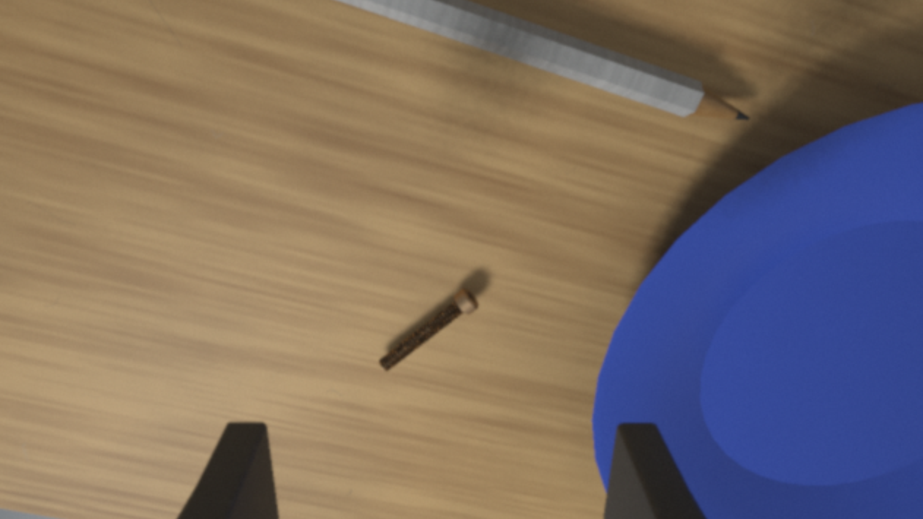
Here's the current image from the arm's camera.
I need to line up with the bolt. How far sideways? Answer: 3 mm left.
I need to line up with the plate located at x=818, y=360. How far sideways? Answer: 125 mm right.
I need to line up with the pencil. How far sideways? Answer: 5 mm right.
I need to line up with pixel x=679, y=464. How far sideways? Answer: 82 mm right.
If the hand keeps moving straight where it points, how far until the fingertips are level with the bolt? Answer: Around 64 mm forward.
Depth reading at the pencil? Answer: About 138 mm.
How far does the hand need to go straight ahead to be even with the plate? Answer: About 68 mm, forward only.
